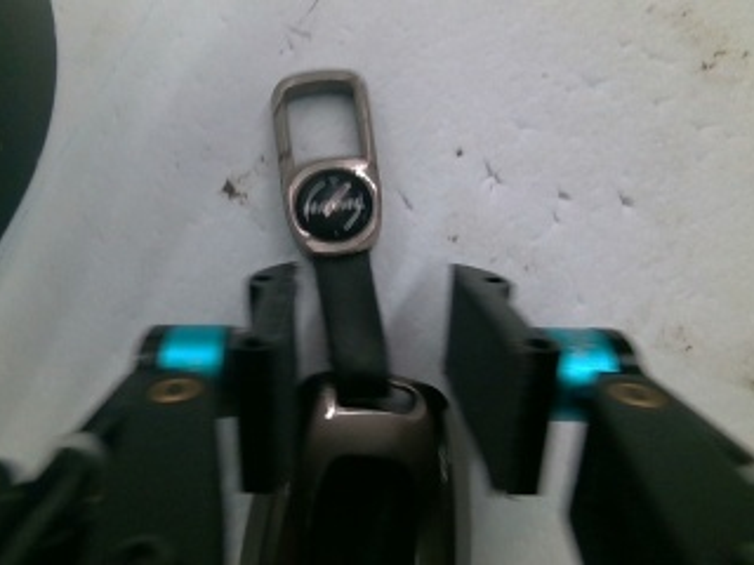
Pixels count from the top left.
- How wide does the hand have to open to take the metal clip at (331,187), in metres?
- My estimate is 0.020 m.
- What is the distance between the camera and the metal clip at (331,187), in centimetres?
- The camera is 10.7 cm from the metal clip at (331,187).
